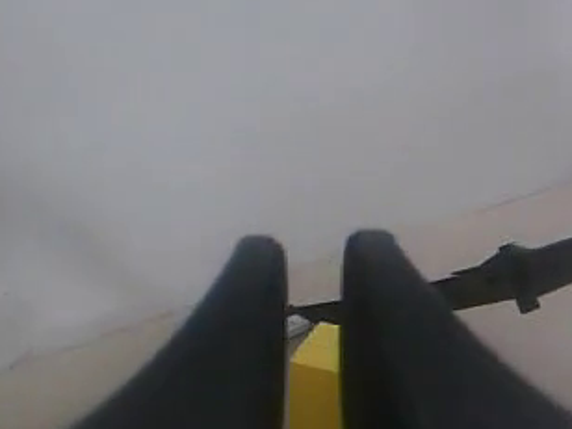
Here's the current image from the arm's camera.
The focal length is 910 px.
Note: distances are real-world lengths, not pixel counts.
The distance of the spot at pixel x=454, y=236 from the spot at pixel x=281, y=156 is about 262 mm.
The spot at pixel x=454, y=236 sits 1042 mm from the camera.
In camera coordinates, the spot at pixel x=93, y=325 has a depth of 817 mm.
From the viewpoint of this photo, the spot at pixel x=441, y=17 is 946 mm away.
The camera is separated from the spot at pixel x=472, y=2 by 967 mm.
